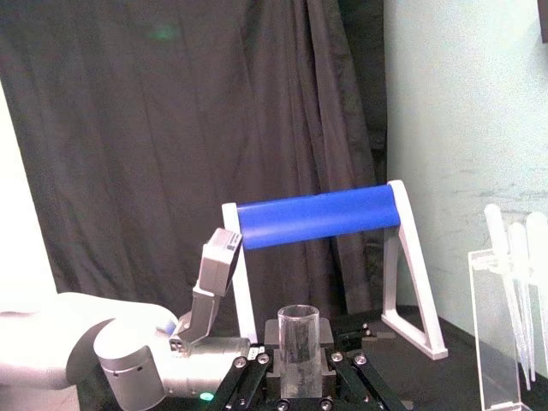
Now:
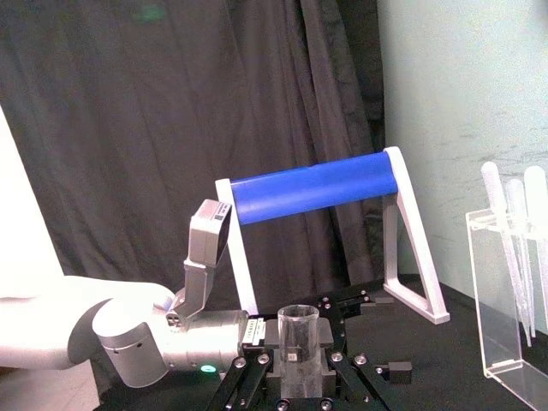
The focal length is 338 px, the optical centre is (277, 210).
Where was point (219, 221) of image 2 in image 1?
[231, 251]
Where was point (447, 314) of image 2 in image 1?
[445, 350]
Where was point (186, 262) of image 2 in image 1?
[195, 289]
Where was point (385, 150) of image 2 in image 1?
[389, 183]
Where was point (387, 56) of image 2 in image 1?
[391, 88]
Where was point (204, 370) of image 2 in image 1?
[203, 398]
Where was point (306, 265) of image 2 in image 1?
[304, 290]
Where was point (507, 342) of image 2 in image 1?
[506, 384]
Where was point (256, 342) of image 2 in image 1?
hidden
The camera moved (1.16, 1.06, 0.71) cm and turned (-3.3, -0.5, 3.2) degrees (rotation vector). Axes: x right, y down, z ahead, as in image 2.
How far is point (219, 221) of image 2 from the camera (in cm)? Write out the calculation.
Match in image 1: (231, 251)
Lens distortion: small
With the camera's turn undone = (231, 251) rotated by (3.3, 0.5, -3.2) degrees = (236, 234)
Parallax in x = 236 − 219 = 17 px
Pixels from centre = 236 − 277 = -41 px
Depth = (focal length × move right − pixels from centre × move ahead) ÷ parallax = (338 × 1.16 − (-41) × 0.71) ÷ 17 = (392.08 − (-29.11)) ÷ 17 = 421.19 ÷ 17 = 24.8 cm
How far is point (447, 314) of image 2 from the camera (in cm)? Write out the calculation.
Match in image 1: (445, 350)
Lens distortion: small
With the camera's turn undone = (445, 350) rotated by (3.3, 0.5, -3.2) degrees = (452, 319)
Parallax in x = 452 − 447 = 5 px, too small to triangulate
Depth ≈ 51.0 cm
